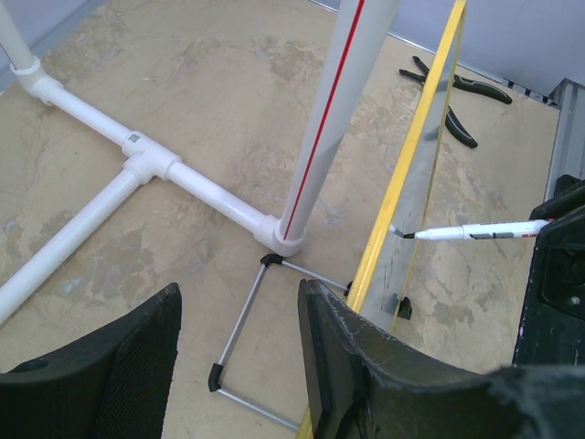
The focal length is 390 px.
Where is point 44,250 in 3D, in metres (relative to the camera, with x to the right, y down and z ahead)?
(-0.254, 0.031, 0.383)

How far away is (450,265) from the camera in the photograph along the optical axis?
0.479 m

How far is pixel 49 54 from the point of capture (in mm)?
523

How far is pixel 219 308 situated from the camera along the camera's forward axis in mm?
410

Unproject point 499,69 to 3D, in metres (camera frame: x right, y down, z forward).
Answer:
(0.347, -0.251, 0.681)

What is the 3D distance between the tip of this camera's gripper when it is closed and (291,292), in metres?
0.291

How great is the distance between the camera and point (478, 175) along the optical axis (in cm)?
54.8

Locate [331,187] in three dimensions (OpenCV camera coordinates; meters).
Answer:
(0.048, -0.041, 0.502)

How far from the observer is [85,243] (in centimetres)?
41.6

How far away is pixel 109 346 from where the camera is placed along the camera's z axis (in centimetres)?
8.3

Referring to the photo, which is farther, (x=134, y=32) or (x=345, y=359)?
(x=134, y=32)

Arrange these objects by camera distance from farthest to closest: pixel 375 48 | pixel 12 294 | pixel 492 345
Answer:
pixel 492 345, pixel 12 294, pixel 375 48

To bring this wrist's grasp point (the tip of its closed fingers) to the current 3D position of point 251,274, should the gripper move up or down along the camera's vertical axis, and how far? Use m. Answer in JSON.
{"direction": "down", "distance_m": 0.035}

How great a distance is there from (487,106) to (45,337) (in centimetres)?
65.5

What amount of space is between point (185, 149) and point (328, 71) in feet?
1.057

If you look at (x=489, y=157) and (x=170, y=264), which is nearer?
(x=170, y=264)

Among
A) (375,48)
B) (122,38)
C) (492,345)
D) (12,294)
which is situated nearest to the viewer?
(375,48)

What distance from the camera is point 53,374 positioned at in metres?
0.065

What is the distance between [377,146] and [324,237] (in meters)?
0.160

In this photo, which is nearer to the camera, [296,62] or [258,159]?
[258,159]

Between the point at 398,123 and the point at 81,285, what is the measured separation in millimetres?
457

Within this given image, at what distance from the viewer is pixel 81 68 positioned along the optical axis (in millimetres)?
521

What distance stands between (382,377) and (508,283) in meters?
0.483

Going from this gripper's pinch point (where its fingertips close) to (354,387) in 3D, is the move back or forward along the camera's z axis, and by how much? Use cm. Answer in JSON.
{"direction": "back", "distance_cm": 6.5}

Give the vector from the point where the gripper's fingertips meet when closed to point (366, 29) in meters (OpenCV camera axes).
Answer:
(0.051, -0.111, 0.031)

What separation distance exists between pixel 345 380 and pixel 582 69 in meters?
0.747

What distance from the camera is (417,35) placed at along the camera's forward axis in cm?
68.6
